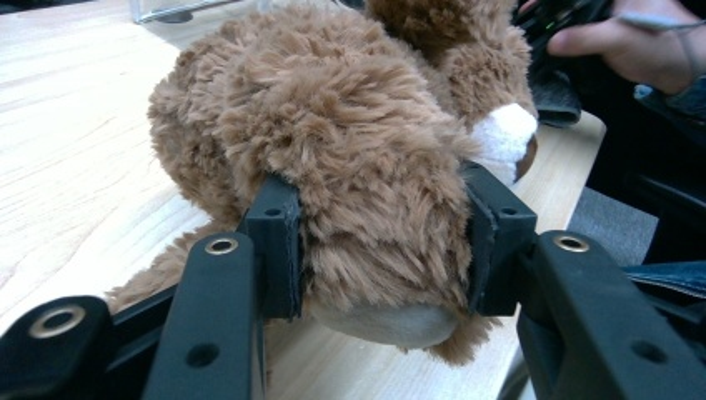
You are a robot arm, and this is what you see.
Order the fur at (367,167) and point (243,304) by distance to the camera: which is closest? point (243,304)
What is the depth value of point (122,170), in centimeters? 27.0
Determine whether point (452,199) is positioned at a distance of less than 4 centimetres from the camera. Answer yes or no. No
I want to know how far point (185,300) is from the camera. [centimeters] 6.2
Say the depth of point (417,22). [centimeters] 13.9
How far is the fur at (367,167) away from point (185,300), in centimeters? 5.1
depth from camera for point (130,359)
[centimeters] 6.4
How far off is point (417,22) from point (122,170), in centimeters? 24.2
